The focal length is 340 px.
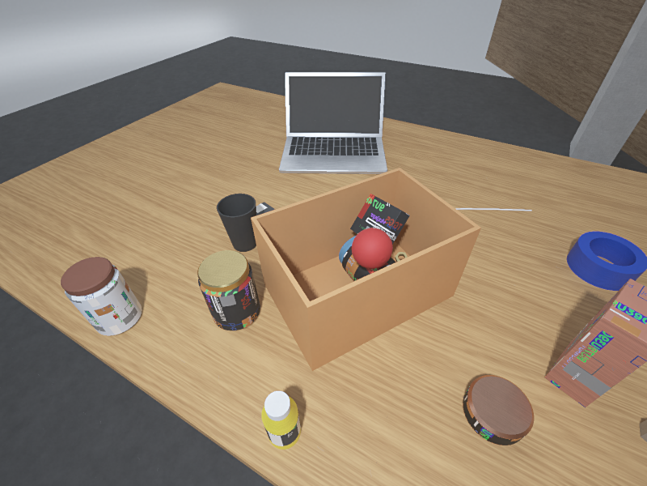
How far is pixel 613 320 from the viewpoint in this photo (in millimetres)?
410

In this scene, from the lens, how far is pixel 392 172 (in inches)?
25.21

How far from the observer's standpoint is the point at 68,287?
509 mm

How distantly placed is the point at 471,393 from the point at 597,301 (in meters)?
0.349

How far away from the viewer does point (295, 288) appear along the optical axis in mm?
444

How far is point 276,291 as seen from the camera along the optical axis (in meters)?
0.571

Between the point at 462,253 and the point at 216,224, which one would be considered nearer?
the point at 462,253

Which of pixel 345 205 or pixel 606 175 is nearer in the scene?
pixel 345 205

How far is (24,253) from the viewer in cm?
73.7

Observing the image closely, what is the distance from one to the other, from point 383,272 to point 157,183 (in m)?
0.734

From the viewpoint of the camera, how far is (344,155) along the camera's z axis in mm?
997

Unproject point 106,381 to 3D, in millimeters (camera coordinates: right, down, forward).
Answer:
(-938, 595, 1474)

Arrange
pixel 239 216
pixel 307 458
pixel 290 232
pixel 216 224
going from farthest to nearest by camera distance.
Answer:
pixel 216 224 > pixel 239 216 > pixel 290 232 > pixel 307 458

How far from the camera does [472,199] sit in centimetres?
85.6

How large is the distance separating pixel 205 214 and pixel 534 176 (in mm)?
869

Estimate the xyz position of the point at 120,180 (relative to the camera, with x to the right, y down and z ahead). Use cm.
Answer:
(-56.0, -17.2, 94.0)

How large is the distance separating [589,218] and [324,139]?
72.4cm

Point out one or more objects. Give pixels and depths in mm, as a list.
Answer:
- box (380, 217): 593 mm
- cup (239, 223): 667 mm
- jar (101, 295): 524 mm
- bottle (281, 420): 410 mm
